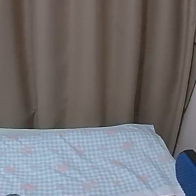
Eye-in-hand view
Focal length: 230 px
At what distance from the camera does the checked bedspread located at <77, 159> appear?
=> 83.4cm
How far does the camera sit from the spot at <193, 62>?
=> 93.5cm
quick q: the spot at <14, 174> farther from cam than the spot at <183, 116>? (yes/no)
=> no
